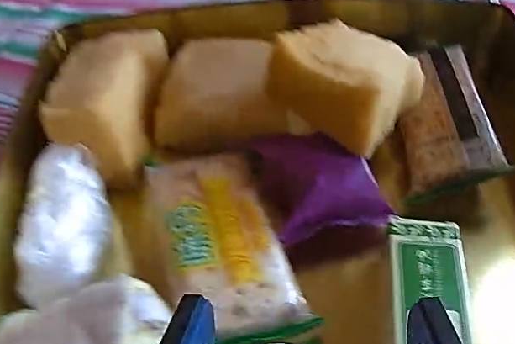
**The purple packet near (313, 180) — how wide is it in reality, in inches?**
about 2.0 in

